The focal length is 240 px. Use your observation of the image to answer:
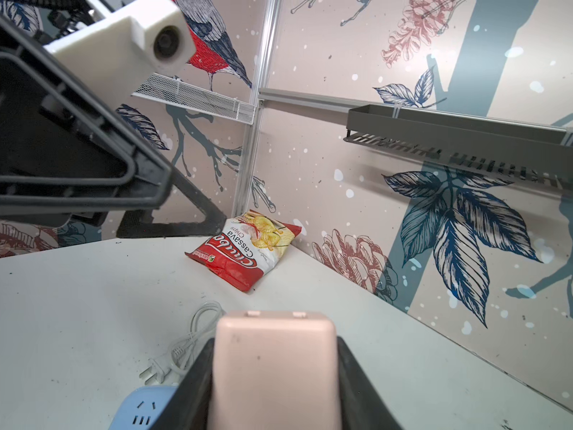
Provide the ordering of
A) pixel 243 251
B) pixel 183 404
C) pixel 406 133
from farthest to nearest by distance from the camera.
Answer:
pixel 243 251, pixel 406 133, pixel 183 404

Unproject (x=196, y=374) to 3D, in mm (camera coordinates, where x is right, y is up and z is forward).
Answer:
(-27, -45, 72)

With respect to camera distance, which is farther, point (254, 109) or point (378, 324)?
point (254, 109)

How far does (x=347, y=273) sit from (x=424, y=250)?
21.1cm

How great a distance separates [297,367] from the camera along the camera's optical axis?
0.07 metres

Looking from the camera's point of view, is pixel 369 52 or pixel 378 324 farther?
pixel 369 52

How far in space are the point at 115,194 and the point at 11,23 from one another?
60mm

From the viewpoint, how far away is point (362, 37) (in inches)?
25.05

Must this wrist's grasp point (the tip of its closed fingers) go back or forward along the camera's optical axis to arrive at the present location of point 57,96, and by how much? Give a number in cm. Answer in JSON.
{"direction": "back", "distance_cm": 1.7}

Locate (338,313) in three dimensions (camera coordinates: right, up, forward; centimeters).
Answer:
(11.1, -19.8, 52.9)

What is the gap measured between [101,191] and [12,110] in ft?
0.14

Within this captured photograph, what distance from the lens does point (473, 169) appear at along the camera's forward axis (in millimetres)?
416

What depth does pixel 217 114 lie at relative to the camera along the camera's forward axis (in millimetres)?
703

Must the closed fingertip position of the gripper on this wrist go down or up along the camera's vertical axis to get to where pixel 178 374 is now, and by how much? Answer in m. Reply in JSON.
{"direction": "down", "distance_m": 0.147}

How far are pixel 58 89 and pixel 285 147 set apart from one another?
76.0 centimetres

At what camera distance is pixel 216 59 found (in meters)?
0.69

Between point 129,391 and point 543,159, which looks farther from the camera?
point 543,159

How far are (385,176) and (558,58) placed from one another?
0.34m

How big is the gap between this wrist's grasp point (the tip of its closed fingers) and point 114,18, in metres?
0.17

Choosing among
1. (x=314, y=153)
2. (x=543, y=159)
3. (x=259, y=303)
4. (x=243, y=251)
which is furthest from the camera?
(x=314, y=153)

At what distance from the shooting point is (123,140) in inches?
3.35

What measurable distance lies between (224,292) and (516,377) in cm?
62.1

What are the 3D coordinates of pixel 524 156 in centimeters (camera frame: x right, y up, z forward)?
(34.2, 7.9, 36.4)

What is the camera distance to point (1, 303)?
13.57 inches

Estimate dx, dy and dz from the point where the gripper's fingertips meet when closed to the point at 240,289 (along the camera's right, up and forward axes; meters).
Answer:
(-0.093, -0.099, 0.414)

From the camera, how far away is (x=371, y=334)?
49.7 centimetres

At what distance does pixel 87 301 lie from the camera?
38.9cm
